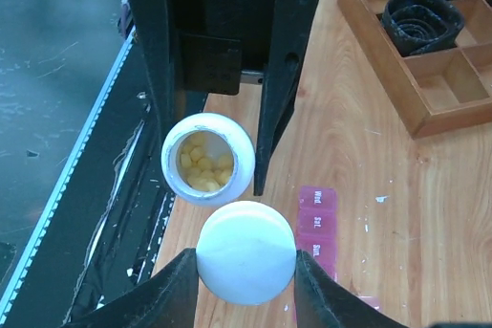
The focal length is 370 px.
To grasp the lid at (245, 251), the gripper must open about 37 mm.
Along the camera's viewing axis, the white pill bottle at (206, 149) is 193 mm out.
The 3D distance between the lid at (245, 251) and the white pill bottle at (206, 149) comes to 76 mm.
